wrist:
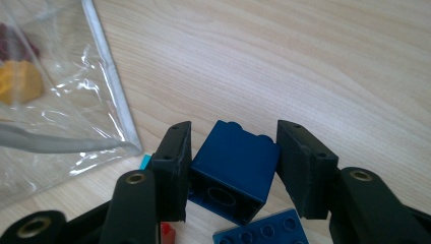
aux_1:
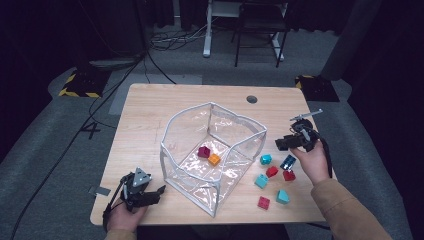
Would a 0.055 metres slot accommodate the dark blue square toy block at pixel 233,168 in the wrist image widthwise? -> yep
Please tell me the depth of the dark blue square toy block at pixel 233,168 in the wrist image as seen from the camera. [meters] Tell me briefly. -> It's about 0.089 metres away.
